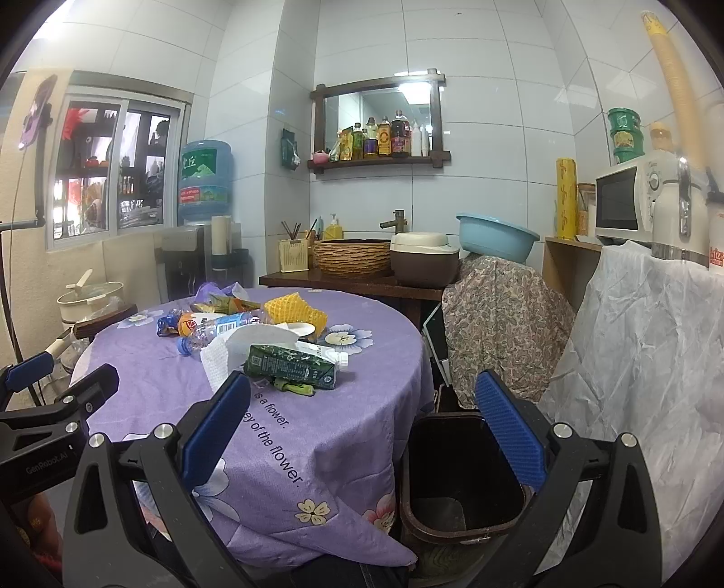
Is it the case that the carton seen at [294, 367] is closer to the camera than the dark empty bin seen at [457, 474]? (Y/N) Y
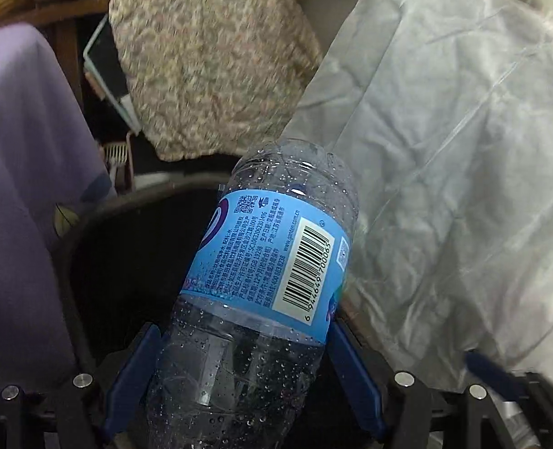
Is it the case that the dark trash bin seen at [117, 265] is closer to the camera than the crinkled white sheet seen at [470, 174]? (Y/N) Y
